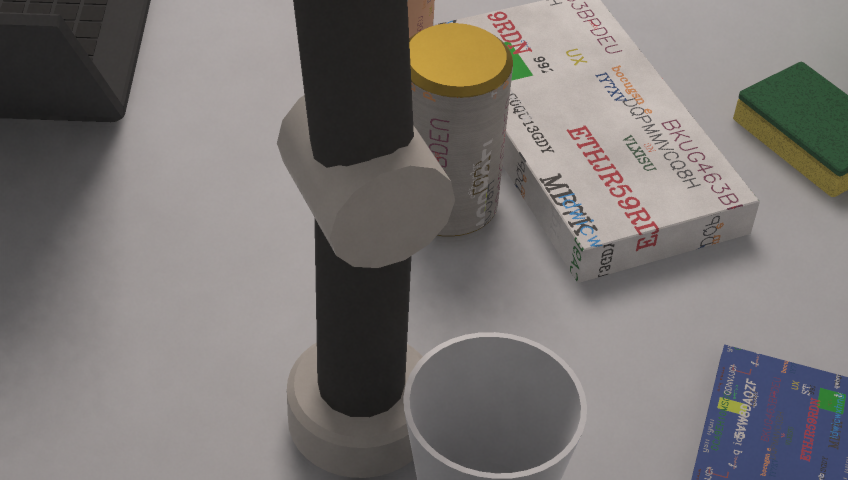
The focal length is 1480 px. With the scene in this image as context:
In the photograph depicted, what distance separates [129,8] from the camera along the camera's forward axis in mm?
1053

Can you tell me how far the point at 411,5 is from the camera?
0.957 meters

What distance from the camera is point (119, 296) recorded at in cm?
88.1

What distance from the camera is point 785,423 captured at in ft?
2.700

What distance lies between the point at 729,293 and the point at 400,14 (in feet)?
1.240

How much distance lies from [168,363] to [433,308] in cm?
15.9

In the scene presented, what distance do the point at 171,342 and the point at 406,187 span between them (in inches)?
10.20

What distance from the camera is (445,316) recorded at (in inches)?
34.65

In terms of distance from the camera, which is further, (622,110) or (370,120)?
(622,110)

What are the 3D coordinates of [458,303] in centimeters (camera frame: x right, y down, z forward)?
(2.1, 3.8, 88.8)

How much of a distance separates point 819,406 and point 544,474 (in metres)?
0.213

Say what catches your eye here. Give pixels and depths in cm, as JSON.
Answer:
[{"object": "box", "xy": [608, 144], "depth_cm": 94.7}]

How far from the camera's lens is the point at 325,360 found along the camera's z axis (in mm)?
763

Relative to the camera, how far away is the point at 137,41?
1.031 metres

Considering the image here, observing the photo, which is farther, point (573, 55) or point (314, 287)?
point (573, 55)

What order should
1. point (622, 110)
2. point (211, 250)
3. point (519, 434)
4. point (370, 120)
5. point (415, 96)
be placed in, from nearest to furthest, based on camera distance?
point (370, 120) < point (519, 434) < point (415, 96) < point (211, 250) < point (622, 110)

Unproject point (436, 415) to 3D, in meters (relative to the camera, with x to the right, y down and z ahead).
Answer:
(0.006, 0.091, 0.766)

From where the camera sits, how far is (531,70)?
99.5cm
